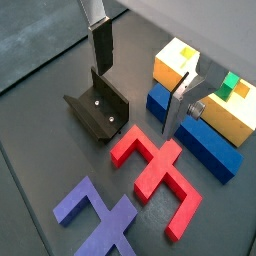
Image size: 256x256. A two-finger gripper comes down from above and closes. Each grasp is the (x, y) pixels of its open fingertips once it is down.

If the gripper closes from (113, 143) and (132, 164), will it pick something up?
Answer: Yes

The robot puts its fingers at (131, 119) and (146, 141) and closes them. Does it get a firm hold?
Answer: No

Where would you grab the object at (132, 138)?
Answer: [[156, 145], [157, 202]]

